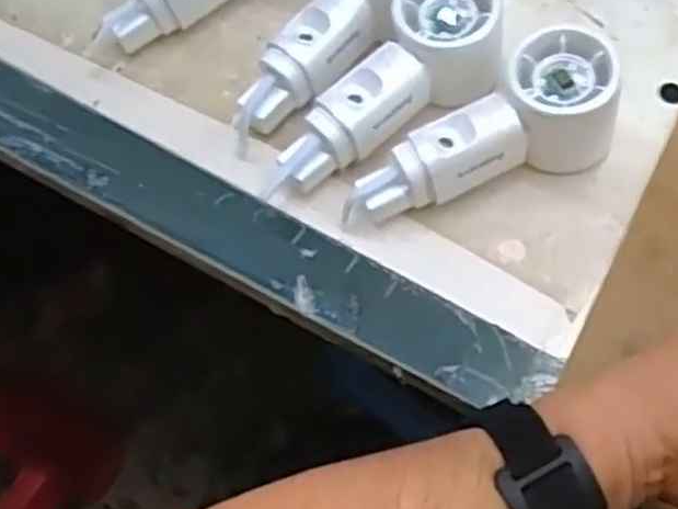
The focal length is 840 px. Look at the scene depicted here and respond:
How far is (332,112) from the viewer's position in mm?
428

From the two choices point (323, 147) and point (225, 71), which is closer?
point (323, 147)

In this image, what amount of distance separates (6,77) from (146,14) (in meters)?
0.092

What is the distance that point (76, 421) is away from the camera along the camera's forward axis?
1289 millimetres

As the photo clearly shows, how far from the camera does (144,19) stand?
49.9 centimetres

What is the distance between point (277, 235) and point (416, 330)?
0.301 feet

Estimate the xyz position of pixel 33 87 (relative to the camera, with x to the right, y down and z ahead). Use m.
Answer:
(-0.172, -0.096, 0.509)

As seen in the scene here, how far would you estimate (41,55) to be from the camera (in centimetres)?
52.4

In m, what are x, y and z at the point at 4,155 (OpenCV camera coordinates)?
(-0.183, -0.056, 0.500)

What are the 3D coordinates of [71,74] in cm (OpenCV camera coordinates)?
(-15.2, -10.5, 51.4)

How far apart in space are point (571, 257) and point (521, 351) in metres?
0.059

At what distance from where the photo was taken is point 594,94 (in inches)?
15.97

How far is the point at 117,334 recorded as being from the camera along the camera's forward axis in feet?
4.219

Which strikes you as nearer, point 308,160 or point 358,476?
point 358,476

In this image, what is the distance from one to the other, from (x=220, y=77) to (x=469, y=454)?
0.282 metres

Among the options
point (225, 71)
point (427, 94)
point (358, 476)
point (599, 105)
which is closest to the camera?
point (358, 476)

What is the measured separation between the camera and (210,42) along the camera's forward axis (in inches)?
20.42

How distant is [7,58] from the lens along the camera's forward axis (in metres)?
0.525

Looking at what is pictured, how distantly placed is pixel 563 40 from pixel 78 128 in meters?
0.270

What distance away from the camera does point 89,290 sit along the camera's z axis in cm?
121.5

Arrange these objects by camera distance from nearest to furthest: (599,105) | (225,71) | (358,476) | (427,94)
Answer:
(358,476)
(599,105)
(427,94)
(225,71)

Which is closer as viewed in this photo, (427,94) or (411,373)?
(411,373)

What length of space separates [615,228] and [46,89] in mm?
330
